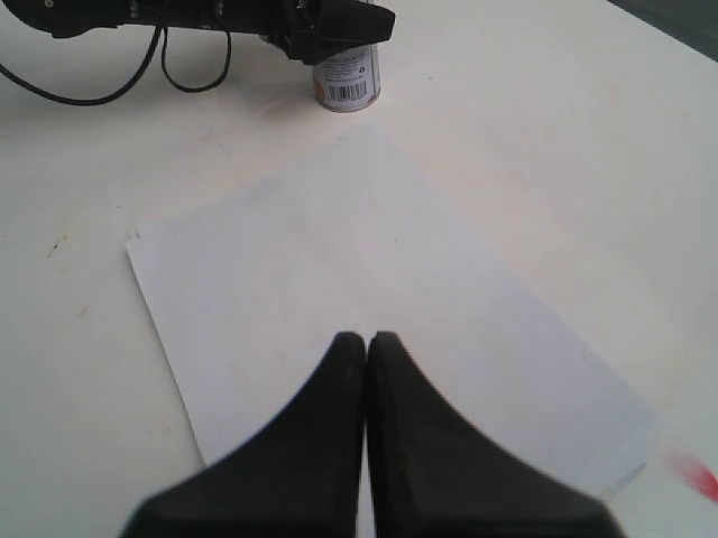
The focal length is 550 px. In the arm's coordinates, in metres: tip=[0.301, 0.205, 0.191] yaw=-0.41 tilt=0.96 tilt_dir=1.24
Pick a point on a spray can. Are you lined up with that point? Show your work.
Spray can: at (348, 81)
Where the gripper would land, going straight down: (397, 531)
Error right in the image ≈ -0.028 m
Error up in the image ≈ 0.329 m
Image right, in the arm's axes = (cos(yaw), sin(yaw)) = (cos(-0.41), sin(-0.41)) = (0.917, -0.399)
Image up, in the arm's axes = (-sin(yaw), cos(yaw)) = (0.399, 0.917)
Move = error right × image right + error up × image up = -0.028 × (0.917, -0.399) + 0.329 × (0.399, 0.917) = (0.106, 0.313) m
New position = tip + move = (0.301, 0.205) + (0.106, 0.313) = (0.407, 0.518) m
Distance to move = √(0.106² + 0.313²) = 0.330 m
Lined up (within 0.02 m)? 0.330 ≥ 0.02, so no
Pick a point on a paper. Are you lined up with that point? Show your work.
Paper: at (344, 241)
Where the gripper would land, going straight down: (397, 531)
Error right in the image ≈ -0.031 m
Error up in the image ≈ 0.186 m
Image right, in the arm's axes = (cos(yaw), sin(yaw)) = (cos(-0.41), sin(-0.41)) = (0.917, -0.399)
Image up, in the arm's axes = (-sin(yaw), cos(yaw)) = (0.399, 0.917)
Move = error right × image right + error up × image up = -0.031 × (0.917, -0.399) + 0.186 × (0.399, 0.917) = (0.046, 0.183) m
New position = tip + move = (0.301, 0.205) + (0.046, 0.183) = (0.347, 0.388) m
Distance to move = √(0.046² + 0.183²) = 0.189 m
Lined up (within 0.02 m)? 0.189 ≥ 0.02, so no
